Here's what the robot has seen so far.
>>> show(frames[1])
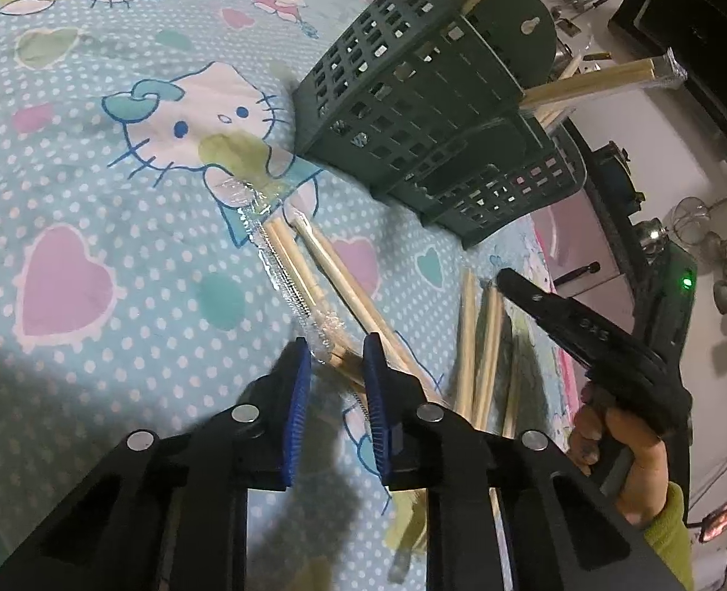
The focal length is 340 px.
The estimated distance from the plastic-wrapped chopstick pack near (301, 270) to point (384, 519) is 10.9 centimeters.
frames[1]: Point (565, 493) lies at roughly 5.3 centimeters from the camera.
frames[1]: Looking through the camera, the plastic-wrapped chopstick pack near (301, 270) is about 13.3 centimeters away.
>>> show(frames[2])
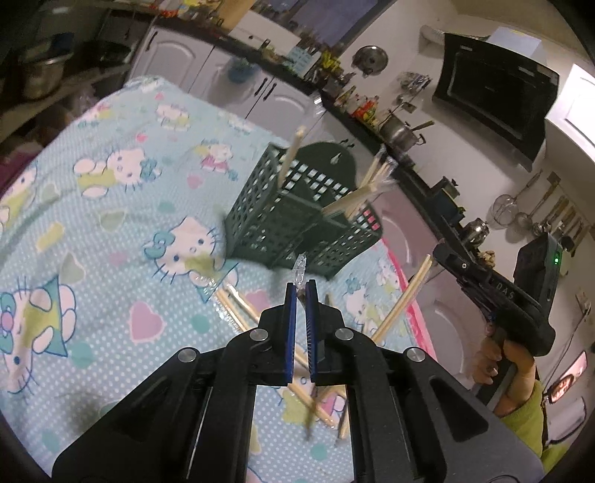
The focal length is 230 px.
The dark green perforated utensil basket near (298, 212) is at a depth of 23.2 centimeters.
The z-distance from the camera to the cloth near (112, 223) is 17.8 centimeters.
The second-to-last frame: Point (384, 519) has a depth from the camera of 12.0 centimeters.
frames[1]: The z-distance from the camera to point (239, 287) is 11.2 centimeters.
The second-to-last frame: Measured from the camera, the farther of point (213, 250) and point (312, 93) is point (312, 93).
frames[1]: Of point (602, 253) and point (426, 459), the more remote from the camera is point (602, 253).
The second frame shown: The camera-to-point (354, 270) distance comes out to 41.3 centimeters.
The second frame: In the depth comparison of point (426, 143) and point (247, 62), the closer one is point (247, 62).
